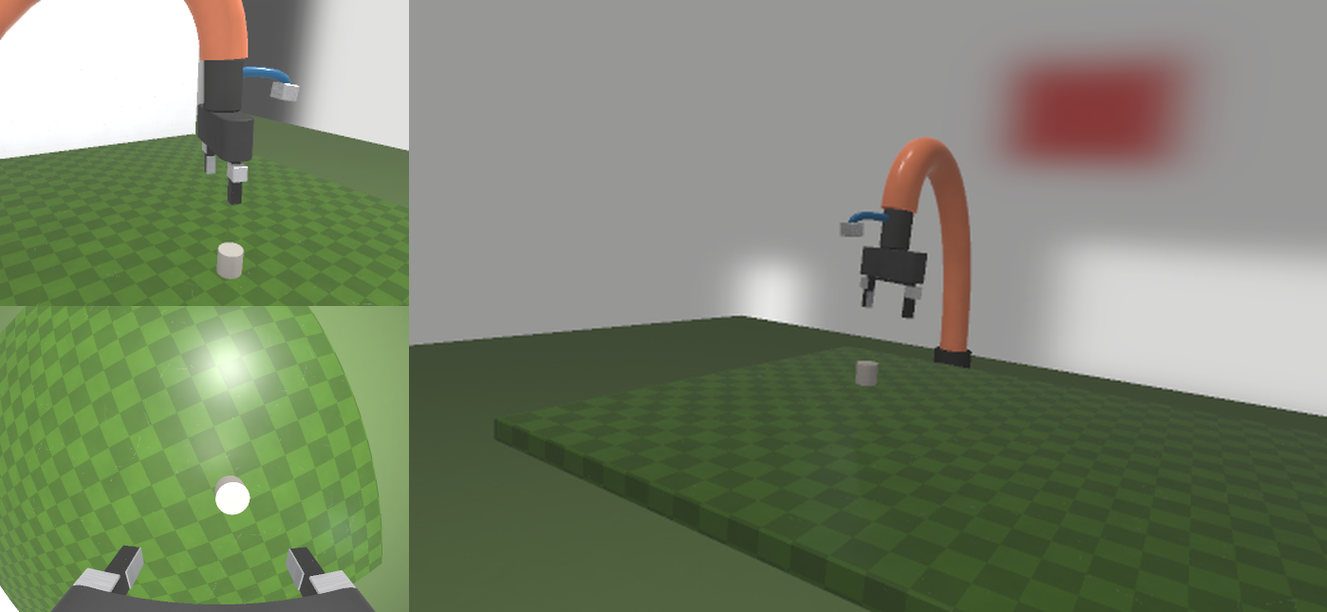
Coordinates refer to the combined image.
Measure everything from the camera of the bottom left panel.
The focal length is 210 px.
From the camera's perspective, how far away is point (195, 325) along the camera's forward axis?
0.245 metres

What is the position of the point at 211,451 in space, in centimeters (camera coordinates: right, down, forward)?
(1.0, -1.0, 26.4)

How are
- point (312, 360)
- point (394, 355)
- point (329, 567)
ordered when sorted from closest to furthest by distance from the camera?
point (312, 360) → point (329, 567) → point (394, 355)

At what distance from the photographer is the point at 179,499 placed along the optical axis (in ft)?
0.895

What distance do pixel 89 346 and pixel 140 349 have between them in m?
0.091

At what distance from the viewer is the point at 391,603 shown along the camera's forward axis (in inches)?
44.43

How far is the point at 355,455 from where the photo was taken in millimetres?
258

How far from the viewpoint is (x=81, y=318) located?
0.246 m

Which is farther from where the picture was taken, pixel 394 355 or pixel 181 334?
pixel 394 355

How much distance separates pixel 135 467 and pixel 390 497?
1587 mm

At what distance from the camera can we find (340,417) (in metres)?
0.252

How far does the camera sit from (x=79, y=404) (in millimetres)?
263

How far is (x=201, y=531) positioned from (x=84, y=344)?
33.6 centimetres

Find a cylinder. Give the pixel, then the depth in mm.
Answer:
(232, 494), 230 mm

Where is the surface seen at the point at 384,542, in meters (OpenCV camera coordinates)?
(1.354, 0.633, 1.044)

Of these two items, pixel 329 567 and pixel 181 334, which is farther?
pixel 329 567

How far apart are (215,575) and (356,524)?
0.249m

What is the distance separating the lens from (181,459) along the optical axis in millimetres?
267
